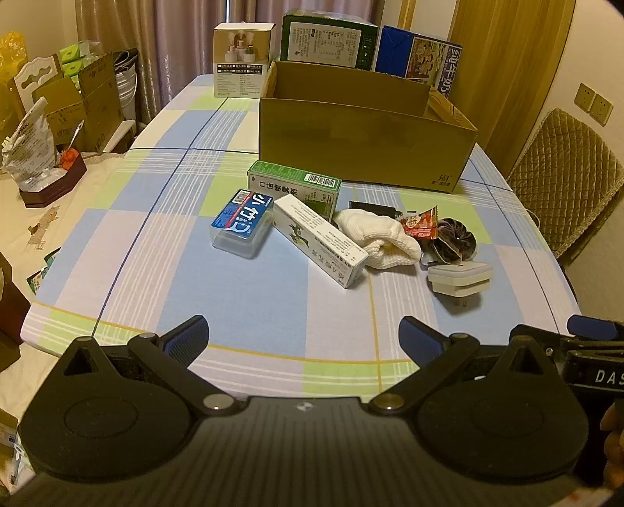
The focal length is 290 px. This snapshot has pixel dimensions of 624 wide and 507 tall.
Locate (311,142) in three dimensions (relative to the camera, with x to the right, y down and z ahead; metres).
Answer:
(0.011, -0.147, 0.391)

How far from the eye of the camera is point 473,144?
38.4cm

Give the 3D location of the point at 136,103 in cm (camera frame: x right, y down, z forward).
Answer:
(-103.4, -89.2, 141.6)

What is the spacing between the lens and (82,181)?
0.80m

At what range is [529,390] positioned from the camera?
5.1 cm

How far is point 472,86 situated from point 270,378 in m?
1.01

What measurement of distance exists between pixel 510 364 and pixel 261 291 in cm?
25.9

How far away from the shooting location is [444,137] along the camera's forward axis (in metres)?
0.38

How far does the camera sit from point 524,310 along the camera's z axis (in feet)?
1.02

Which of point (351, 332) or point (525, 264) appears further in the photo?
point (525, 264)

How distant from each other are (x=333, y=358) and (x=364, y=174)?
28.9 centimetres

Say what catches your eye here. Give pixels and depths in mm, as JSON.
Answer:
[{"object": "worktop", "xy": [117, 250], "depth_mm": 311}, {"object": "white knit cloth", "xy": [380, 242], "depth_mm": 309}]

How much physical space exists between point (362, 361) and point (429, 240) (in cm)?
16.6

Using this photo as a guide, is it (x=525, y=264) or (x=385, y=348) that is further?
(x=525, y=264)

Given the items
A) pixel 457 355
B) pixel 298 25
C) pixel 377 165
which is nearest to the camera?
pixel 457 355

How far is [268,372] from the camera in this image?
0.798 ft

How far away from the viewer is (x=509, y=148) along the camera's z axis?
0.92 metres

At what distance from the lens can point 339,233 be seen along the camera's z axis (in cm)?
31.4
